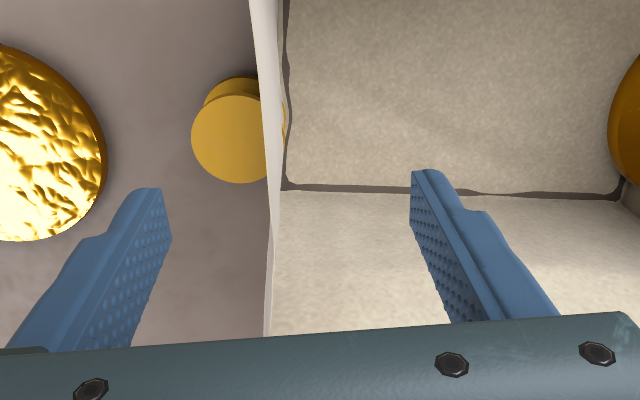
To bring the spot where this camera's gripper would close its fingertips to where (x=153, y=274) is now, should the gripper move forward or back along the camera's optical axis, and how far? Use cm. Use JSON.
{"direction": "back", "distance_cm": 2.0}

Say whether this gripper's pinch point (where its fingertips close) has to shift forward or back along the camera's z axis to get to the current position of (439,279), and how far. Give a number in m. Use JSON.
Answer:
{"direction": "back", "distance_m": 0.031}

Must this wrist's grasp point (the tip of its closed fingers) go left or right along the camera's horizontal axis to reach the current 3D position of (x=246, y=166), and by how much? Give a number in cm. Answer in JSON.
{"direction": "left", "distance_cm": 4.6}

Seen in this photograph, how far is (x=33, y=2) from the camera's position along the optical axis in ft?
1.24

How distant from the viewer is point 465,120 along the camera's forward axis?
0.44 meters

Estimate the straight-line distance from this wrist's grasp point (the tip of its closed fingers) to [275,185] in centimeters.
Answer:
7.3

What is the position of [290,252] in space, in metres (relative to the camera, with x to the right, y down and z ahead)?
(-0.022, 0.040, 0.377)

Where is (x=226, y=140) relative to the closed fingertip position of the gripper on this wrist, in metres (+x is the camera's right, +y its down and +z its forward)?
(-0.060, -0.046, 0.207)

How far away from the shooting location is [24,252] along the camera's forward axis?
0.48 meters

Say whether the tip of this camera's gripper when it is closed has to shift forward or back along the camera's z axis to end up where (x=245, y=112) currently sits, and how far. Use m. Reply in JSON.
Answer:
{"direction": "forward", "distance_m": 0.198}

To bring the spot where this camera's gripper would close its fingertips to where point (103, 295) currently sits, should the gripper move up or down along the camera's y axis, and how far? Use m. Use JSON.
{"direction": "down", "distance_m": 0.019}

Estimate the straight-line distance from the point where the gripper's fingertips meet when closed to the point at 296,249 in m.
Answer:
0.22

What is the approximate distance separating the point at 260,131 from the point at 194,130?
49 mm

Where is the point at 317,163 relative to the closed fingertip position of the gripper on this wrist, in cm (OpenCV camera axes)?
(0.8, -3.5, 28.5)

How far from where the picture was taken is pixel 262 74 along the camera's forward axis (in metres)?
0.20

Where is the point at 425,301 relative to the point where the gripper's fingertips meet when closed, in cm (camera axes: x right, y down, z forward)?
(8.0, 6.5, 16.3)

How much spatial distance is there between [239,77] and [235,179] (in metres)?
0.09

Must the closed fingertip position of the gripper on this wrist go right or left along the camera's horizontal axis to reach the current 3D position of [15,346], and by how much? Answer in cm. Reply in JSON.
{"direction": "left", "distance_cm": 4.8}

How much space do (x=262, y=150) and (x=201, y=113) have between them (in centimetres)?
5.2

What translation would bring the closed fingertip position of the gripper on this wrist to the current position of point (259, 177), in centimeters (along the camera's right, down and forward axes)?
(-3.7, -1.9, 22.3)
